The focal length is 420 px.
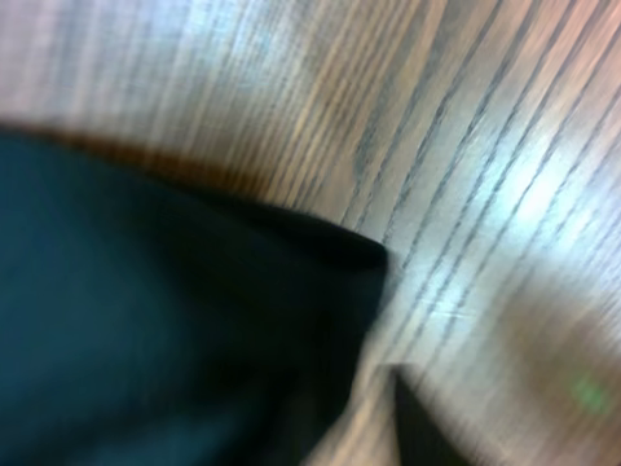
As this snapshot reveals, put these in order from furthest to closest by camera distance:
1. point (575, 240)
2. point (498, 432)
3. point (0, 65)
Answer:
1. point (498, 432)
2. point (575, 240)
3. point (0, 65)

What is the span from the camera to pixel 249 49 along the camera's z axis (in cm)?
12.7

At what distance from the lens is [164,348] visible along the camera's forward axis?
163 millimetres

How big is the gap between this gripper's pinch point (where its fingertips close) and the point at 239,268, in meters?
0.071

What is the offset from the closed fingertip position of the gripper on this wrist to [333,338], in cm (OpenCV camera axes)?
(0.1, 0.7, 7.2)

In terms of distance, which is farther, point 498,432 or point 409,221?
point 498,432

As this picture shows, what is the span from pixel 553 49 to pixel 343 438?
0.176 meters

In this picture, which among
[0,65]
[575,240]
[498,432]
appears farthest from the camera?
[498,432]

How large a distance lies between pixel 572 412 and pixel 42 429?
0.229m

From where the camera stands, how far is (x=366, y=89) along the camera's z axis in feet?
0.433

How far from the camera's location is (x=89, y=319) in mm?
157

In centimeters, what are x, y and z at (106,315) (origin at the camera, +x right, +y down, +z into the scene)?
(-7.3, 2.9, 15.7)

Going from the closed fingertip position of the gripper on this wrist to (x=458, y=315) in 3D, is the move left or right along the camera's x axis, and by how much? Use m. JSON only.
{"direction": "right", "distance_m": 0.052}

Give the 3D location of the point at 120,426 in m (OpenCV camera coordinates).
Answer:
(-0.076, 0.078, 0.175)

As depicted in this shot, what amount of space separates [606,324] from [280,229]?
0.475ft

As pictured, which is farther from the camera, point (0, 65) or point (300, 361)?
point (300, 361)

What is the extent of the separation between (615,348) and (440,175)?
0.390 feet

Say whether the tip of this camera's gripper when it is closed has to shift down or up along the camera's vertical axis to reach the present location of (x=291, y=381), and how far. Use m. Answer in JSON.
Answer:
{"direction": "down", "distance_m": 0.026}

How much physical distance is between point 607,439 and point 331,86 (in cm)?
21.4

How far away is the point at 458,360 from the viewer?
0.571 ft

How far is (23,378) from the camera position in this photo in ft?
0.543

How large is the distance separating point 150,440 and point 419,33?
0.602ft

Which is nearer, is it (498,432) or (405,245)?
(405,245)

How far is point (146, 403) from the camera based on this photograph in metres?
0.173

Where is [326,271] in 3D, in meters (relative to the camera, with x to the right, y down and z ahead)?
(0.006, 0.014, 0.155)

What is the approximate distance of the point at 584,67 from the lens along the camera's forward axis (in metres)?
0.130

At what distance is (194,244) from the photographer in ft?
0.487
